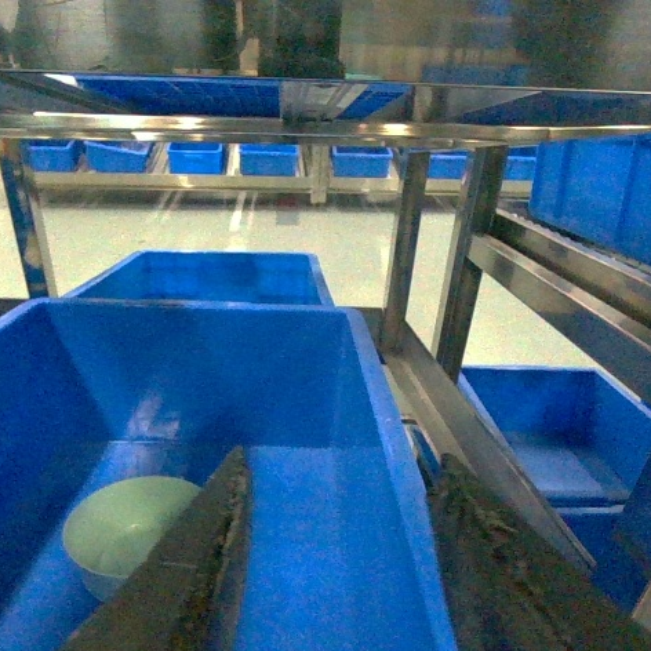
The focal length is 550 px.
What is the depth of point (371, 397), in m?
0.401
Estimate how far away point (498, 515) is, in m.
0.080
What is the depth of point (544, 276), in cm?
67.1
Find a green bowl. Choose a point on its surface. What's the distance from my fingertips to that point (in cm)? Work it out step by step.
Where the fingertips would meet: pixel (340, 465), depth ~ 10.1 cm
Green bowl: pixel (122, 530), depth ~ 48.4 cm
Forward = object depth - fingertip depth = 48.4 - 10.1 = 38.3 cm
Right of the fingertips ~ -15.8 cm
Down from the fingertips ~ 14.5 cm
Distance = sqrt(forward**2 + right**2 + down**2) = sqrt(38.3**2 + (-15.8)**2 + 14.5**2) = 43.9 cm
